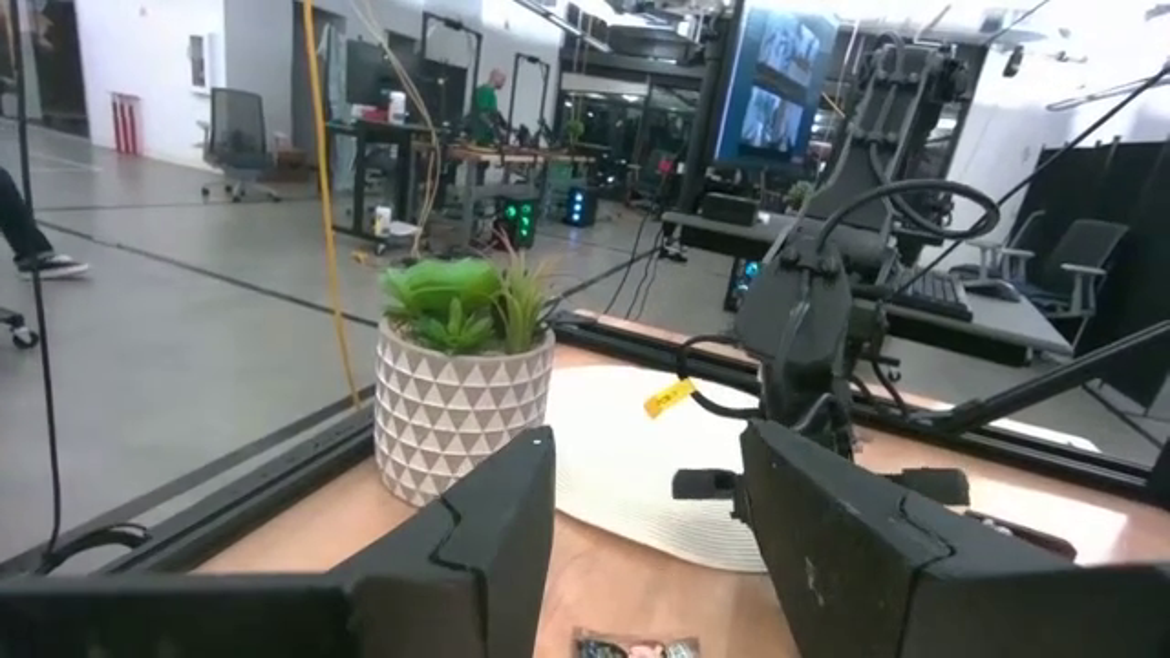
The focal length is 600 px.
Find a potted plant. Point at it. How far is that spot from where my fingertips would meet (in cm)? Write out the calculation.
Where the fingertips would meet: pixel (645, 440), depth ~ 11.0 cm
Potted plant: pixel (465, 337), depth ~ 40.0 cm
Forward = object depth - fingertip depth = 40.0 - 11.0 = 29.0 cm
Right of the fingertips ~ -9.4 cm
Down from the fingertips ~ -1.9 cm
Straight-line distance = sqrt(forward**2 + right**2 + down**2) = sqrt(29.0**2 + (-9.4)**2 + (-1.9)**2) = 30.5 cm
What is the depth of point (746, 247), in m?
1.288
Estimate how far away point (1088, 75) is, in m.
4.297
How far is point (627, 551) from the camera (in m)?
0.428
